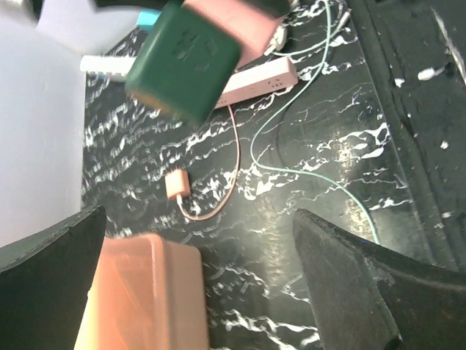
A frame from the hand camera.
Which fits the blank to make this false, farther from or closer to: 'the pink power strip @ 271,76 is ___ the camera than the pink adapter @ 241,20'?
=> closer to
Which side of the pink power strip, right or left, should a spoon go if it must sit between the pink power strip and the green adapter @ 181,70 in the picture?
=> left
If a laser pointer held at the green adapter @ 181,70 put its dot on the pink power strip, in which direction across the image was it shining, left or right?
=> right
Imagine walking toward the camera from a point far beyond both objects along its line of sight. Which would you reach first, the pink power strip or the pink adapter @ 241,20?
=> the pink power strip
